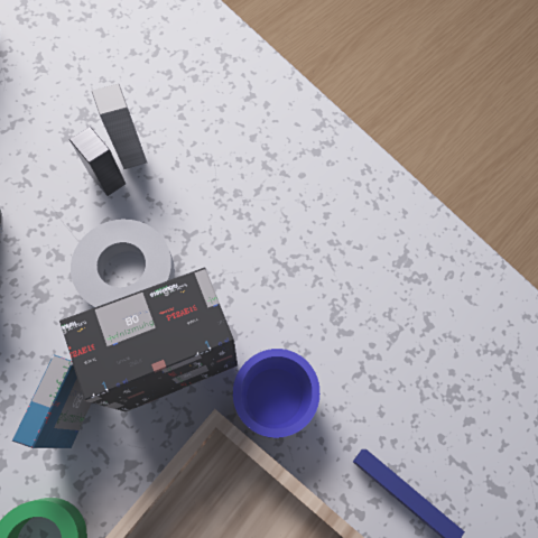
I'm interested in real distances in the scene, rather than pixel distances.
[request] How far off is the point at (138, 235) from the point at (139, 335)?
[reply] 117 mm
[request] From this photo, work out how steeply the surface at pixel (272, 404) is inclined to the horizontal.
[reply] 0 deg
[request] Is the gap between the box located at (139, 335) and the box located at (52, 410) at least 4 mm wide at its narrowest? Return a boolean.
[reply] true
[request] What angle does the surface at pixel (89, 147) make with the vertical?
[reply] 90 deg
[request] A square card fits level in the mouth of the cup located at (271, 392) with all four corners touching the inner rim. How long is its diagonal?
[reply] 44 mm
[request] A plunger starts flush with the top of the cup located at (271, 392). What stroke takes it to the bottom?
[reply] 33 mm
